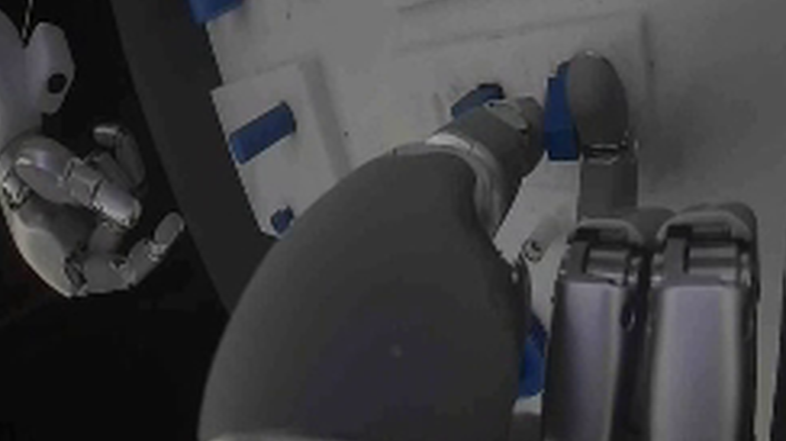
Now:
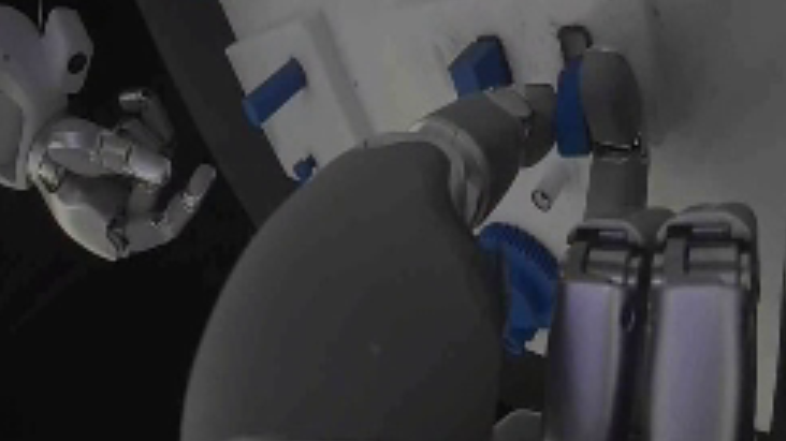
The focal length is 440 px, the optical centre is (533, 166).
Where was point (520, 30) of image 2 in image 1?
[522, 78]
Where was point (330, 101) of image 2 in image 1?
[317, 149]
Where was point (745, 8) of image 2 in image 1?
[733, 59]
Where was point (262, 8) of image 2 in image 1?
[256, 51]
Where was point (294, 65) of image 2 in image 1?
[284, 110]
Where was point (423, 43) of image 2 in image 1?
[422, 92]
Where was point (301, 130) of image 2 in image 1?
[283, 178]
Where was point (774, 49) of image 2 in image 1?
[759, 97]
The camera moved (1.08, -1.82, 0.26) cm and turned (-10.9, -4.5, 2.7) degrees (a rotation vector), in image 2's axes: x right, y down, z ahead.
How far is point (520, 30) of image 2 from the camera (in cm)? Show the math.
In image 1: (522, 78)
Lens distortion: too large to triangulate
Depth by eye ~ 15.2 cm
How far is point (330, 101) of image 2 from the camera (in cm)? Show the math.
In image 1: (317, 149)
Lens distortion: too large to triangulate
Depth by eye ~ 24.8 cm
